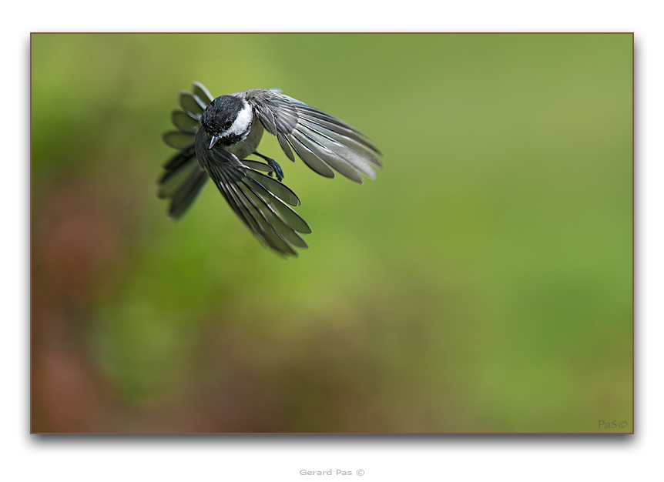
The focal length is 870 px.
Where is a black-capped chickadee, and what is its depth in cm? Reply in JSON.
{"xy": [239, 176], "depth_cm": 38.8}
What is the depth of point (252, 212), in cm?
39.0
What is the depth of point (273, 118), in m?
0.366
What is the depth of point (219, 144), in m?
0.386
